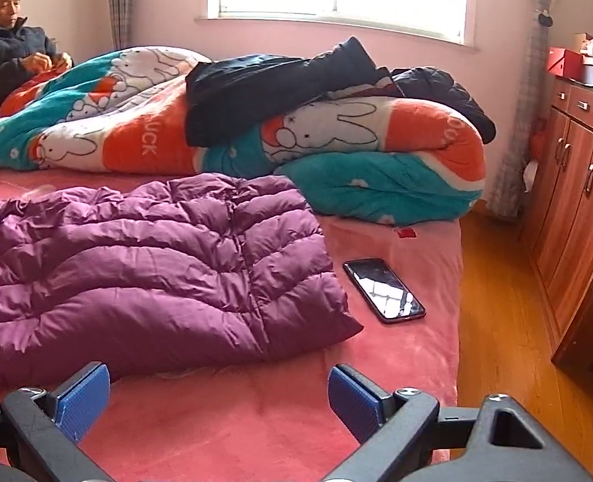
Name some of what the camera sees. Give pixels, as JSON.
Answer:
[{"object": "phone", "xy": [382, 288]}]

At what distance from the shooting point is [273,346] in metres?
0.334

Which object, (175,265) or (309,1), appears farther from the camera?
(309,1)

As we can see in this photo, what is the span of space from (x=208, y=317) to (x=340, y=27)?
193.8 centimetres

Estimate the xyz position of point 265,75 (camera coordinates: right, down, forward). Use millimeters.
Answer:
(-46, -286, 678)

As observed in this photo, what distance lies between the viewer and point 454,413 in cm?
8.9

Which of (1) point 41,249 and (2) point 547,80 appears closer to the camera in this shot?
(1) point 41,249

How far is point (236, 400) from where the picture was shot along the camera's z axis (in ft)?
1.018

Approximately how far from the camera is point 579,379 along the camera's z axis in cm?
114.1

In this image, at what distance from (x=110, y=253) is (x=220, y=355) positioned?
136 mm

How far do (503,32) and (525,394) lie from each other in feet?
5.134

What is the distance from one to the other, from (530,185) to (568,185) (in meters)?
0.400

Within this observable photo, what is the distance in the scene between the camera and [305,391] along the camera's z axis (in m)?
0.324

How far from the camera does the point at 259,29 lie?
6.420 feet

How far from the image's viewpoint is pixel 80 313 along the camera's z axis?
0.962 feet

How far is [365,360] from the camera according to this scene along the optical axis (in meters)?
0.373

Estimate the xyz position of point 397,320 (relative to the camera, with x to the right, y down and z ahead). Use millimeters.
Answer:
(109, 82, 428)

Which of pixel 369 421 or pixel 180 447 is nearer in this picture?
pixel 369 421
